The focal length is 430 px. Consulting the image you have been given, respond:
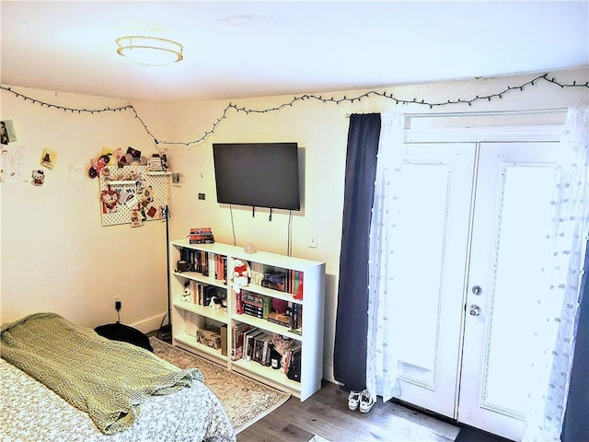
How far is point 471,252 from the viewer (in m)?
2.85

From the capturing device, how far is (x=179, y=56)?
2006 millimetres

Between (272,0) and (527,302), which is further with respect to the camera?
(527,302)

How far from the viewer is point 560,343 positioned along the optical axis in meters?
2.43

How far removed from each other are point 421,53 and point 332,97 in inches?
50.7

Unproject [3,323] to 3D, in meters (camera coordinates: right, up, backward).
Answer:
(-2.35, -0.83, -3.46)

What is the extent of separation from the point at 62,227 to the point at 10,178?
22.9 inches

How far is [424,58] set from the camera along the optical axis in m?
2.15

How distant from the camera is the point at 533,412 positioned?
2.54 metres

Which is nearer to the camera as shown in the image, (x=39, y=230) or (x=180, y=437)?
(x=180, y=437)

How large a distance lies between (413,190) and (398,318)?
0.95 meters

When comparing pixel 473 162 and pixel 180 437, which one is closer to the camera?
pixel 180 437

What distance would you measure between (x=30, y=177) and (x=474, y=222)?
341cm

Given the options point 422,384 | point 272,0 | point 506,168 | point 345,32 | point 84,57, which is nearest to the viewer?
point 272,0

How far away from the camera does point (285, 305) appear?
359 cm

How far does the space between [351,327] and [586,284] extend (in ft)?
5.16

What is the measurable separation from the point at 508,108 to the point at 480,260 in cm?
97

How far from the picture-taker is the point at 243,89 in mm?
3287

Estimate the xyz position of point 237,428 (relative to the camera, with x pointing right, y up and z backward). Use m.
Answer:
(-0.39, -1.41, -2.92)

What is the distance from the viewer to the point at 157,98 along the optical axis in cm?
398

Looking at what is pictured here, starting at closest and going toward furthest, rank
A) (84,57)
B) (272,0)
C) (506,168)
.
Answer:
(272,0) → (84,57) → (506,168)

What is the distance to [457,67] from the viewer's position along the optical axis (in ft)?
7.72

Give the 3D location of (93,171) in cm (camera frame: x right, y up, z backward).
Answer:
(-182, 44, -387)
